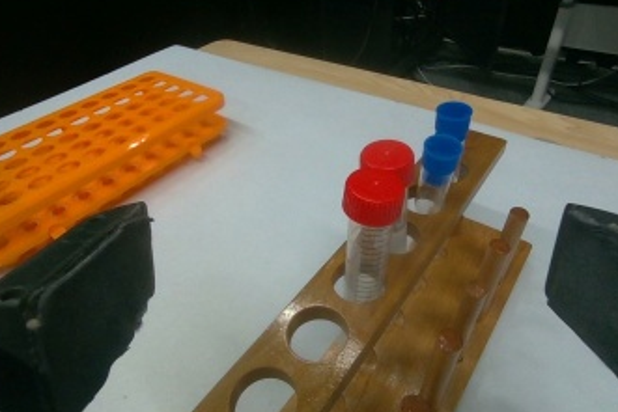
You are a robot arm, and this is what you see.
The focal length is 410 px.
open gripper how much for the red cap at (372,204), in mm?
around 19mm
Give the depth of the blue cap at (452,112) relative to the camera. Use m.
around 0.189m
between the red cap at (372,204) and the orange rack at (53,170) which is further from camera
the orange rack
